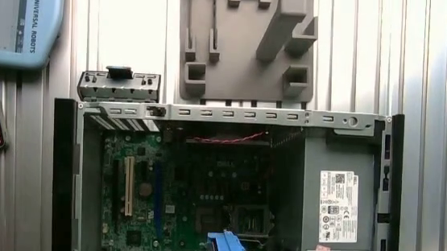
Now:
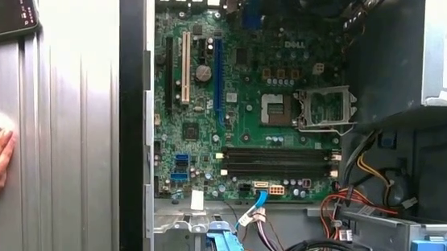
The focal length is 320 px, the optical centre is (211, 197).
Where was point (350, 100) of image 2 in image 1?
[269, 216]
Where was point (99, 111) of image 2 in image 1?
hidden
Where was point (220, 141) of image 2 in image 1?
[159, 246]
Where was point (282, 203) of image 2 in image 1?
out of view
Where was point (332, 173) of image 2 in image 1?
out of view
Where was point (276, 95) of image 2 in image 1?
[208, 207]
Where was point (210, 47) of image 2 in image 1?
[151, 168]
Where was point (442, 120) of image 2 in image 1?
hidden
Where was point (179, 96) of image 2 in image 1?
[123, 210]
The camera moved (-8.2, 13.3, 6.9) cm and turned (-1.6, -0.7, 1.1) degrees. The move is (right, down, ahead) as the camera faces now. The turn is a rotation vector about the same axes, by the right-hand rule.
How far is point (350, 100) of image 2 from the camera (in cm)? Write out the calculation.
Match in image 1: (269, 216)
Lens distortion: small
Corrected for the turn = (269, 216) rotated by (1.6, 0.7, -1.1) degrees = (273, 206)
Shift in y = 206 - 100 = 106 px
Pixels from centre = 206 - 197 = 9 px
Depth = (focal length * move down - pixels from centre * move ahead) / shift = (320 * 13.3 - 9 * 6.9) / 106 = (4256 - 62.1) / 106 = 4193.9 / 106 = 39.6 cm
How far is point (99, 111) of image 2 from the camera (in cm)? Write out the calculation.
Match in image 1: hidden, so can't triangulate
Depth by eye: about 41.9 cm
